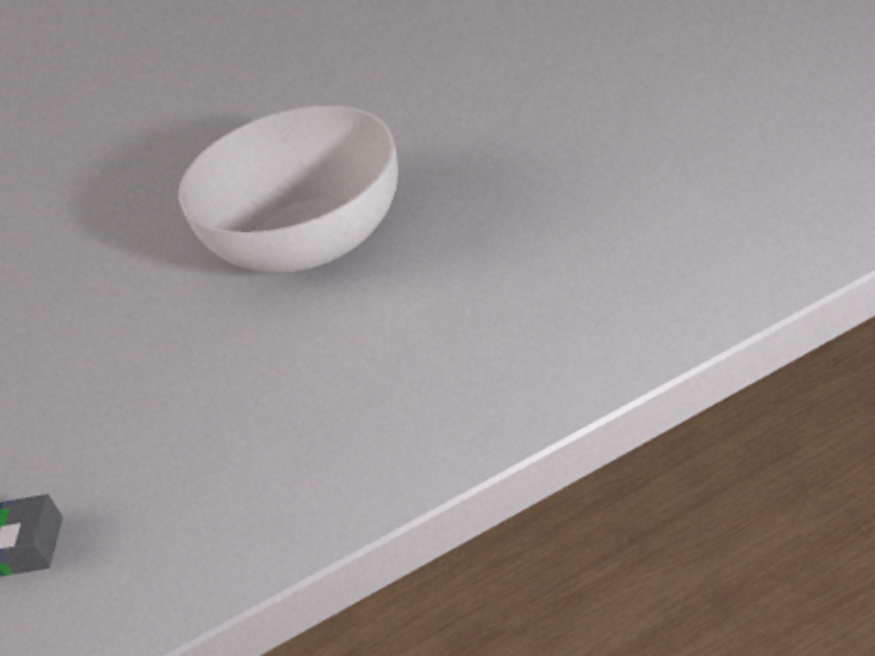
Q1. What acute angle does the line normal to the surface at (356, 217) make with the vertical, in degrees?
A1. 83

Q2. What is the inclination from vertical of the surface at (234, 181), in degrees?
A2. 29

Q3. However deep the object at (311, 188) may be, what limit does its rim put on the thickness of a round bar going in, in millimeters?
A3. 119

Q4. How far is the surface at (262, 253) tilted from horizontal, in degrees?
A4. 79

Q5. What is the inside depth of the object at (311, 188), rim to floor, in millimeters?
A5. 46

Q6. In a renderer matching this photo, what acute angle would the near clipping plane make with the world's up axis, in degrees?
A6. 40

